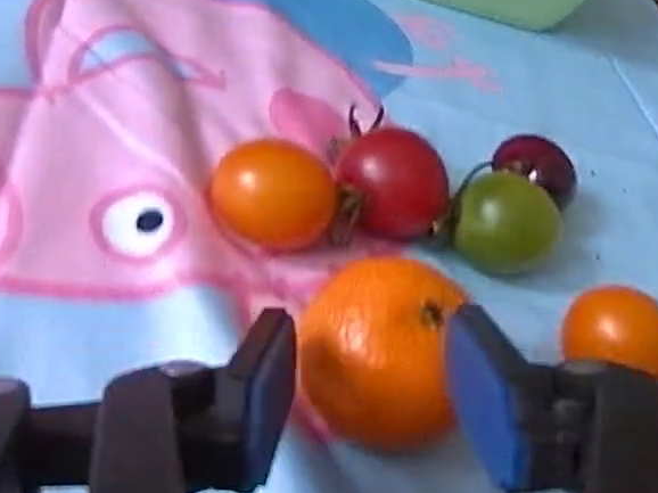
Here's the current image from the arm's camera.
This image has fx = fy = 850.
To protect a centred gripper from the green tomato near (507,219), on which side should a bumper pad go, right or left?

Right.

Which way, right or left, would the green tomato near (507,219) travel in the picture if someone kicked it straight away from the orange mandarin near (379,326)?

Right.

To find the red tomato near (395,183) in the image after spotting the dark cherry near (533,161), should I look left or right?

Left.

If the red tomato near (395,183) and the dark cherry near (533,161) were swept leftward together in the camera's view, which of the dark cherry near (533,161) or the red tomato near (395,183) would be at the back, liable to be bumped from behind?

The dark cherry.

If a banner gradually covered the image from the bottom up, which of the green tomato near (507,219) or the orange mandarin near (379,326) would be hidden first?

The orange mandarin.

